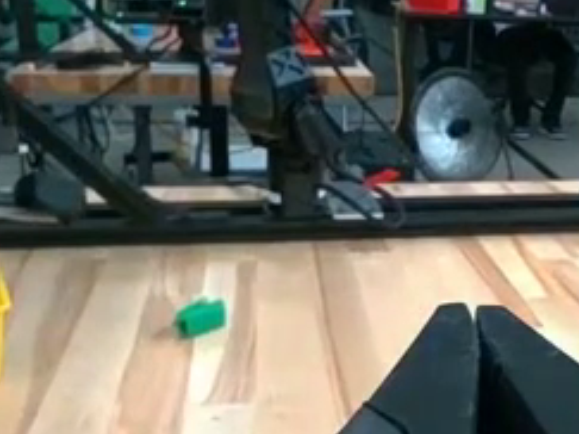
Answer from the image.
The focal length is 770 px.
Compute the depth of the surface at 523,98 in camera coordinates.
Approx. 3523 millimeters.
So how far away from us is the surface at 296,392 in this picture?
Approx. 515 millimeters.
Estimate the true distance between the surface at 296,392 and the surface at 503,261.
Approx. 285 millimeters.
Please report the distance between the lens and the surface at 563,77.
Approx. 3439 millimeters.
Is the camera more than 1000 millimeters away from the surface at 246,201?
No.
